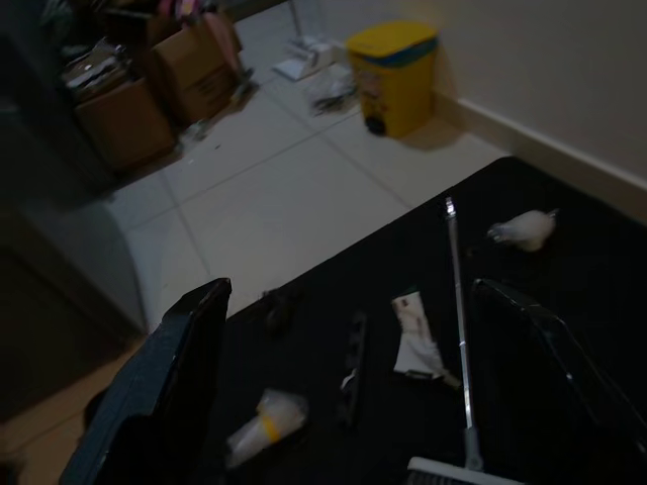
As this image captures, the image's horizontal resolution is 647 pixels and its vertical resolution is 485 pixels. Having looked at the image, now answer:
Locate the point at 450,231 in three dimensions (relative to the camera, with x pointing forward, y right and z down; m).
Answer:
(0.817, 0.254, -0.024)

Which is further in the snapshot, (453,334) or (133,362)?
(453,334)

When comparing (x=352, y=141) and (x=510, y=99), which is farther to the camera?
(x=352, y=141)

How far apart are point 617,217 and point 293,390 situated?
69.3 centimetres

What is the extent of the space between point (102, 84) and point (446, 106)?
3.048ft

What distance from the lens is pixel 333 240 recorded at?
881mm

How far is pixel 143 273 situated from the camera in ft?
3.065

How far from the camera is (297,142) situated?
1.160m

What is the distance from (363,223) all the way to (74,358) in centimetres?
63.6

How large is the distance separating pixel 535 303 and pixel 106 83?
1.266 metres

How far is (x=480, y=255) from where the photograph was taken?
2.500 feet

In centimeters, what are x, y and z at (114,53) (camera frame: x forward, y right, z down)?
(111.0, -59.1, -53.4)

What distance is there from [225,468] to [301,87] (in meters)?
1.187

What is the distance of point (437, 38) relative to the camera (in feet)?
3.167

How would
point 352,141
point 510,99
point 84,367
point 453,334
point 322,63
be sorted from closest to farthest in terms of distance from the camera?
point 453,334
point 84,367
point 510,99
point 352,141
point 322,63

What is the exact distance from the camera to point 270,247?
905mm

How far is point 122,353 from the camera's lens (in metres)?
0.800

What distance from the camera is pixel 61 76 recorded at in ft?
3.482

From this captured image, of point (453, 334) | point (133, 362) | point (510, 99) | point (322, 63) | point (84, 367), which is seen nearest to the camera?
point (133, 362)

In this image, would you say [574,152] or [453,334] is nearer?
[453,334]

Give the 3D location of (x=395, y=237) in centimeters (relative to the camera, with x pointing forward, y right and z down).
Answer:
(83.9, 14.7, -1.2)

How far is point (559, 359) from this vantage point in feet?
0.241

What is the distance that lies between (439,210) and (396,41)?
1.367ft
